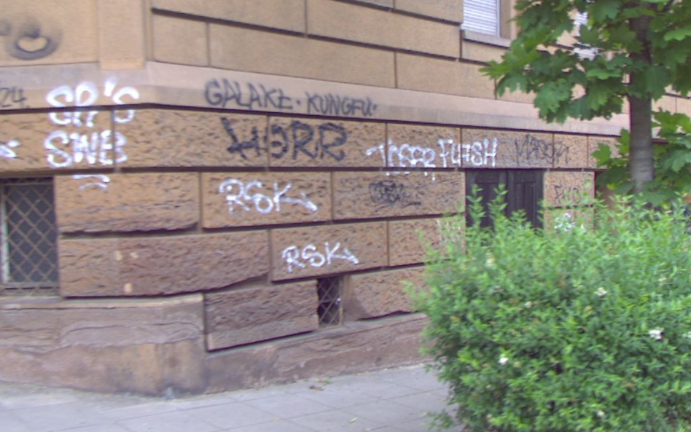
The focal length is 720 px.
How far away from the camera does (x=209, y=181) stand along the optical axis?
17.7 feet

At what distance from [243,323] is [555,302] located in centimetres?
294

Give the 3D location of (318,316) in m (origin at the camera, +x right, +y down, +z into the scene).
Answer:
(-0.26, 0.88, 6.50)

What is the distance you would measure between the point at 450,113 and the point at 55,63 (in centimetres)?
391

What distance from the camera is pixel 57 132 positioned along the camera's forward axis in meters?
5.07

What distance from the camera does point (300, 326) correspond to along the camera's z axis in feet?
19.9

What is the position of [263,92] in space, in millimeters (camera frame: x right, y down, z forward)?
(-649, -928, 5681)

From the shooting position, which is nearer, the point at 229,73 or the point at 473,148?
the point at 229,73

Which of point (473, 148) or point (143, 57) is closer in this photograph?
point (143, 57)

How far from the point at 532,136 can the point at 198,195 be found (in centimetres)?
453

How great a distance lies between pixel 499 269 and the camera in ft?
11.4

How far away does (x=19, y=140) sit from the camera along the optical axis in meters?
5.08

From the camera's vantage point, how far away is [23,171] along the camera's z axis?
5245mm

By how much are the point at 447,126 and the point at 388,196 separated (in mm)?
1101

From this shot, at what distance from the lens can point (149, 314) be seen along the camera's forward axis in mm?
5098

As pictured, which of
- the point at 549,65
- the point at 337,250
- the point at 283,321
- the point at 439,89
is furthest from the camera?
the point at 439,89

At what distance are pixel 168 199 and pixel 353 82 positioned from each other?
7.31 feet

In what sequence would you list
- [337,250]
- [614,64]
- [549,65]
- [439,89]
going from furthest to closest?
[439,89] → [337,250] → [549,65] → [614,64]

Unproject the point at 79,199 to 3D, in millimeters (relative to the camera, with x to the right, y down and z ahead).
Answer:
(-1929, -117, 5110)

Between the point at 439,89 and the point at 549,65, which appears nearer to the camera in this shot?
the point at 549,65

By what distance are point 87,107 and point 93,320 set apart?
4.86 feet

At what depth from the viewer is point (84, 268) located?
5107mm

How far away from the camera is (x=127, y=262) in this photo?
5.10 meters
